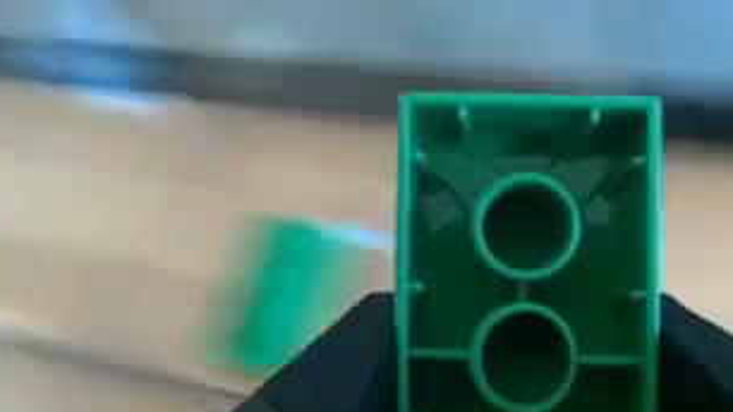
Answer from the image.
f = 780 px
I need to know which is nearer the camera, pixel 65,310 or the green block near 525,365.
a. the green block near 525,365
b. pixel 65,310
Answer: a.
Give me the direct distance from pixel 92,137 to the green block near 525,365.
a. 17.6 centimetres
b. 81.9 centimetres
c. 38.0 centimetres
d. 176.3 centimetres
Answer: c.
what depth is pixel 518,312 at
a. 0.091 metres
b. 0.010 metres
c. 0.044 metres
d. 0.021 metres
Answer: a.
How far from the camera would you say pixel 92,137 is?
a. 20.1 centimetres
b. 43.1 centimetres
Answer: b.
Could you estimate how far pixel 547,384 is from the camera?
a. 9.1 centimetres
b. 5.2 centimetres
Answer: a.
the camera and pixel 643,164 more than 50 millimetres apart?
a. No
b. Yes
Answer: b.
